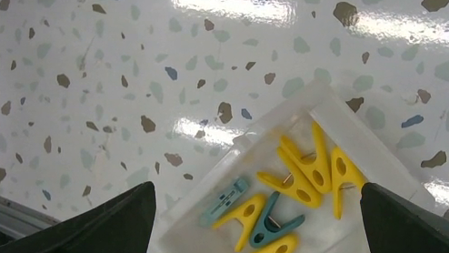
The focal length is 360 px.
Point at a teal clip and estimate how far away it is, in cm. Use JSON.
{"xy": [232, 193], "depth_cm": 31.6}
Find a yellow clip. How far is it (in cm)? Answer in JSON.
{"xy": [278, 251], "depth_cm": 31.4}
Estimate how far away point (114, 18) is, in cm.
34.6
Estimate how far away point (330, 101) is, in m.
0.255
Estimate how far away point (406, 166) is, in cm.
27.6
